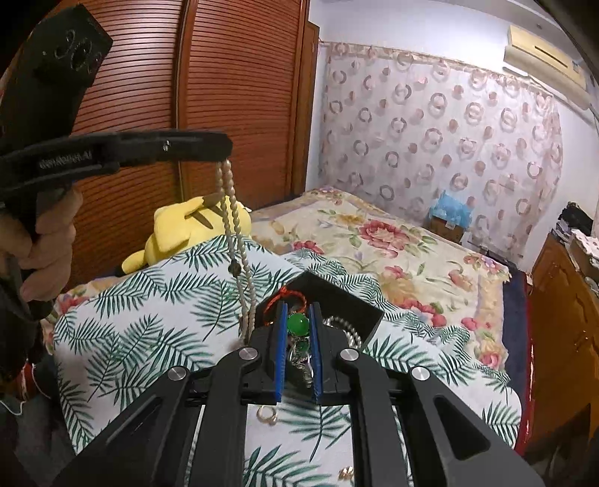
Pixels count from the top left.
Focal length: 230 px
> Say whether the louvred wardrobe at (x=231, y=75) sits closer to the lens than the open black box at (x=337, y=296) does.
no
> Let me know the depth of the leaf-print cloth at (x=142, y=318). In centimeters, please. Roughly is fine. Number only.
29
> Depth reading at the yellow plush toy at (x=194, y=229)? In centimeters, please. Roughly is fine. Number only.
69
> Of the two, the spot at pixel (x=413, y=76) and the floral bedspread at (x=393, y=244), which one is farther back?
spot at pixel (x=413, y=76)
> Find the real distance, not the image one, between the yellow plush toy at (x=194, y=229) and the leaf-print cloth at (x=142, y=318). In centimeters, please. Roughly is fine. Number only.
44
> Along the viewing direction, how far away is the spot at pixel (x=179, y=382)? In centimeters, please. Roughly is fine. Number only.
6
